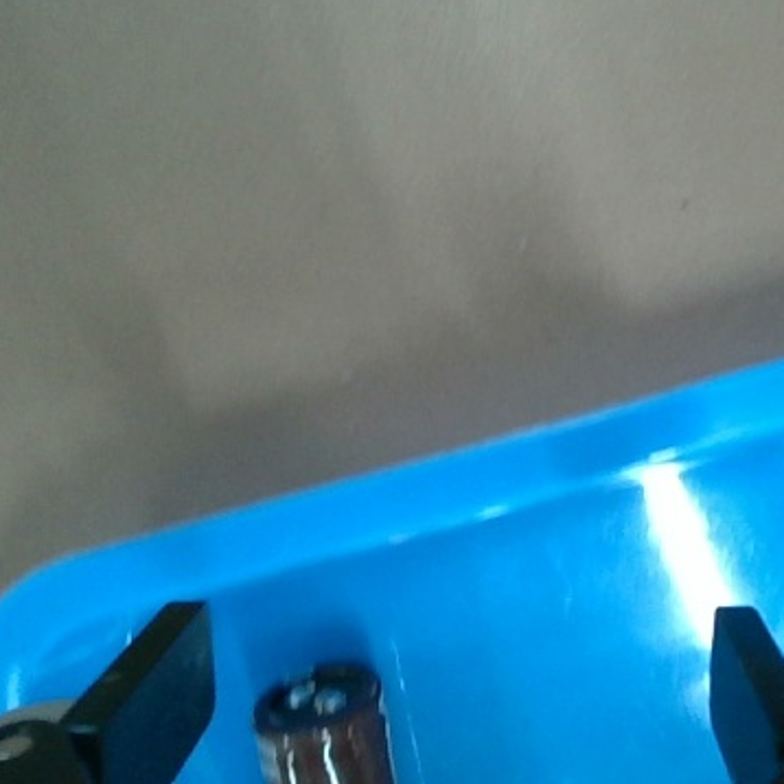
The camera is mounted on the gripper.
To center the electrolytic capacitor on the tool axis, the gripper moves 3.2 cm left and 2.5 cm down.
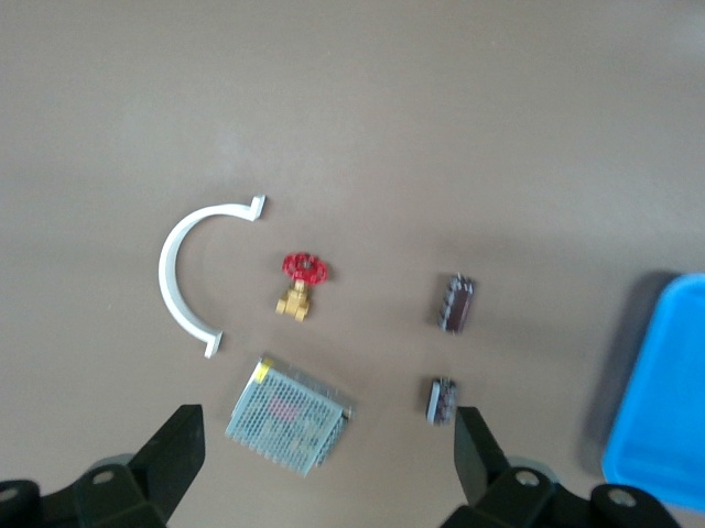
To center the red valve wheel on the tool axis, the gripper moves 4.9 cm left and 3.7 cm up.
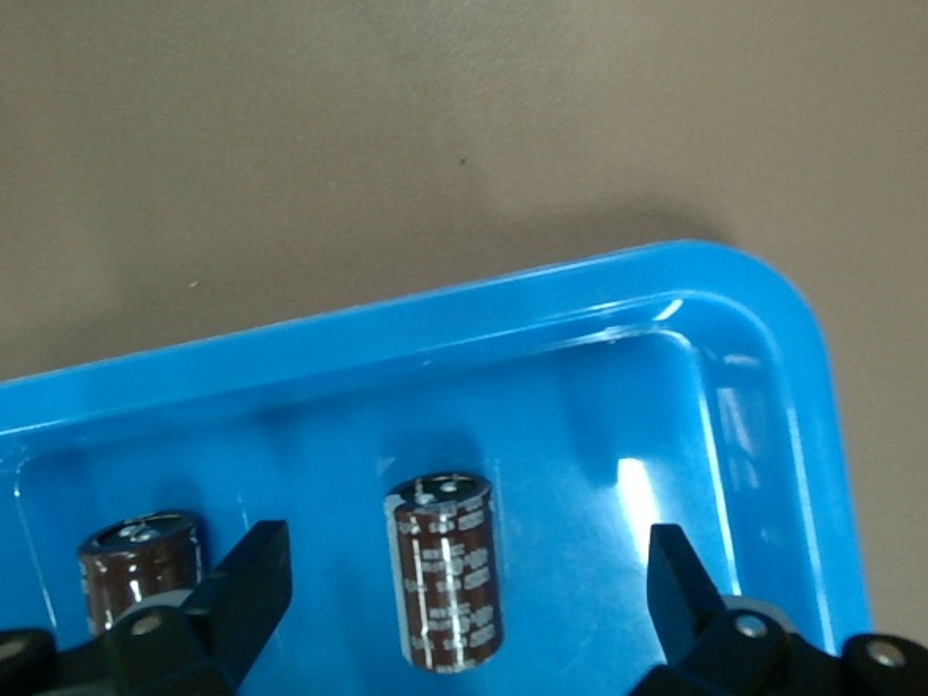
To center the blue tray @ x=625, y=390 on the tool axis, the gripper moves 4.6 cm right and 4.1 cm up.
